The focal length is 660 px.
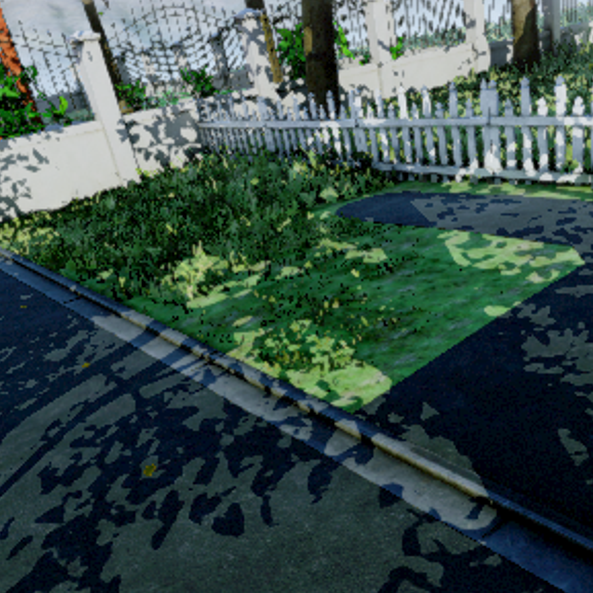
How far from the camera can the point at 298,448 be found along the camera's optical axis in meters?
3.65

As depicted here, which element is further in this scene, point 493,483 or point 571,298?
point 571,298

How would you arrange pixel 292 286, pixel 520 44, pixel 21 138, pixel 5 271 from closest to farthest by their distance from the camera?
pixel 292 286, pixel 5 271, pixel 21 138, pixel 520 44

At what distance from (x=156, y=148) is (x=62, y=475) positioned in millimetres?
10168

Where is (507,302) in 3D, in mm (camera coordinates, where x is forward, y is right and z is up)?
(4673, 1561, -54)

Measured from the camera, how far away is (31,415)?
4713 mm

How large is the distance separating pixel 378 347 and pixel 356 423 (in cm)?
98

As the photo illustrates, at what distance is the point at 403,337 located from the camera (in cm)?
458

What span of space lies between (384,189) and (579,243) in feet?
12.8

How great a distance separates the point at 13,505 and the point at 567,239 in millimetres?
4622

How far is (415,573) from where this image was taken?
2543mm

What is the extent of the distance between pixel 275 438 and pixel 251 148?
861cm

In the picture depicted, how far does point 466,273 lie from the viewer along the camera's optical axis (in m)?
5.36

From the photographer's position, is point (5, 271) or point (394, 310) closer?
point (394, 310)

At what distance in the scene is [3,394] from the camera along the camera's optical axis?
203 inches

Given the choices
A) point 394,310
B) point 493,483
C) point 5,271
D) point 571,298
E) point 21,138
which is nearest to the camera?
point 493,483

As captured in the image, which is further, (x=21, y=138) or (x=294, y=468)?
(x=21, y=138)

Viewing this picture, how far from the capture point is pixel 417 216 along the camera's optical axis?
7286 mm

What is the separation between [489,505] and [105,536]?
1.87 m

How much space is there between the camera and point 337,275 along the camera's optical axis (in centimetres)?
601

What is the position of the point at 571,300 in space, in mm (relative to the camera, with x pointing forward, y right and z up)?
(4444, 1948, -34)

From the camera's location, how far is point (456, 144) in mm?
8260

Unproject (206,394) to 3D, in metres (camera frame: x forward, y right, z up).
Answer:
(4.51, -0.59, -0.69)
